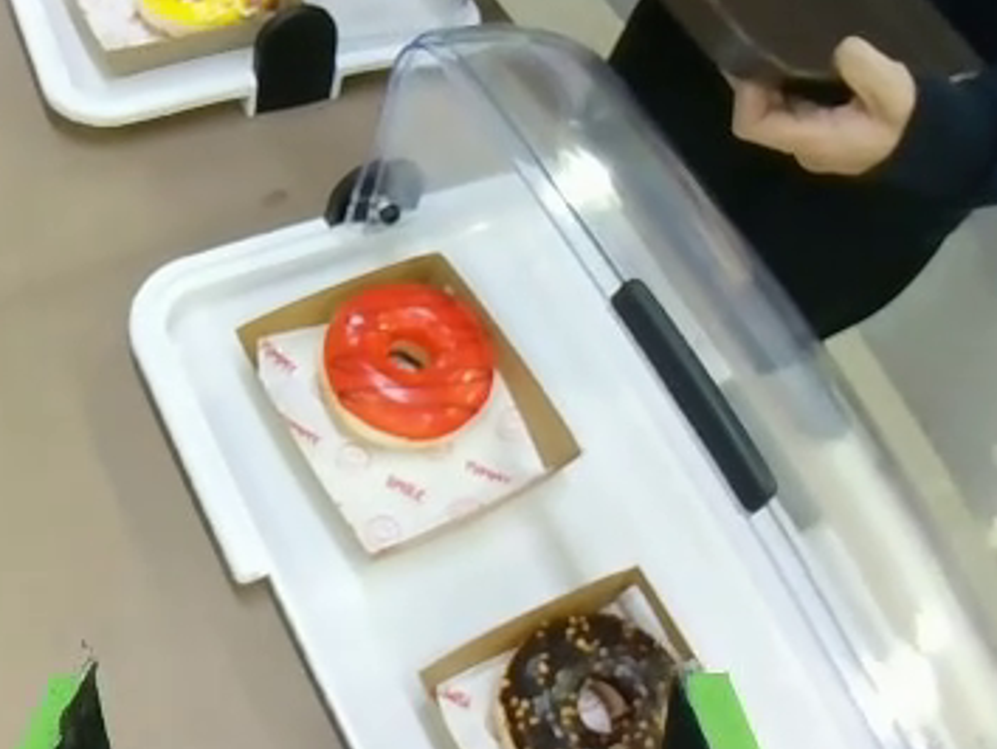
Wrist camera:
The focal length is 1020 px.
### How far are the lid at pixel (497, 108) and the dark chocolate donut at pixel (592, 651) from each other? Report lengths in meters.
0.248 m

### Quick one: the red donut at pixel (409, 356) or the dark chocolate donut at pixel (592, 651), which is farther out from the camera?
the red donut

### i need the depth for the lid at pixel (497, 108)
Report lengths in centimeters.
41.5 cm

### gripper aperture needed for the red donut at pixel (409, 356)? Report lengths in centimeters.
8.7 cm

